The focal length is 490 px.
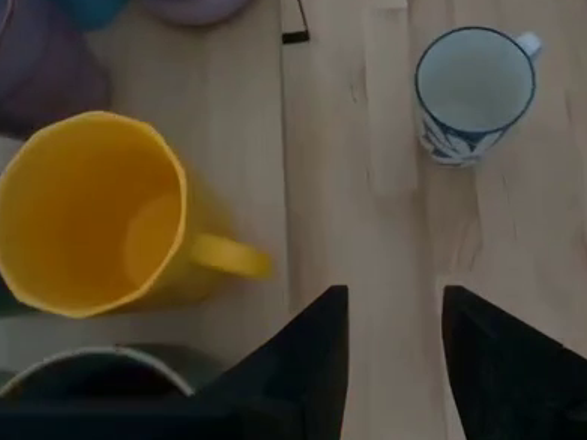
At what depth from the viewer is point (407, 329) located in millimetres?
412

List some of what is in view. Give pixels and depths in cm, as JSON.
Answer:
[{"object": "orange mug", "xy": [86, 216], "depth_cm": 26.8}]

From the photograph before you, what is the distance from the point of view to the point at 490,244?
41.4 cm

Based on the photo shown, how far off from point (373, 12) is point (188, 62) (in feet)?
0.773

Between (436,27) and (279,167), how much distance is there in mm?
271

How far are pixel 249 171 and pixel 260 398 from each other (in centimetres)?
25.7

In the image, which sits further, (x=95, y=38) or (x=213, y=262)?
(x=95, y=38)

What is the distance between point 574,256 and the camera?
39.8cm

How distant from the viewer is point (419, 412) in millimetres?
395

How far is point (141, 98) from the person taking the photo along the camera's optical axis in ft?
1.104

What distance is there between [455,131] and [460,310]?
10.68 inches

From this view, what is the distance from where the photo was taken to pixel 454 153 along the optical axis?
0.378 metres

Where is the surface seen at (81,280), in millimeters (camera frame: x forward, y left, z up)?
(256, 104, -30)

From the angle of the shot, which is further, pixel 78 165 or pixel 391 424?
pixel 391 424

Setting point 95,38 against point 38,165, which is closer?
point 38,165

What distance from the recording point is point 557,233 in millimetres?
405

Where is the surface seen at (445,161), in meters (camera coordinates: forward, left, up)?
(0.411, -0.132, 0.051)

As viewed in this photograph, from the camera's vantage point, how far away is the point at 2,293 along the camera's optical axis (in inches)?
10.57
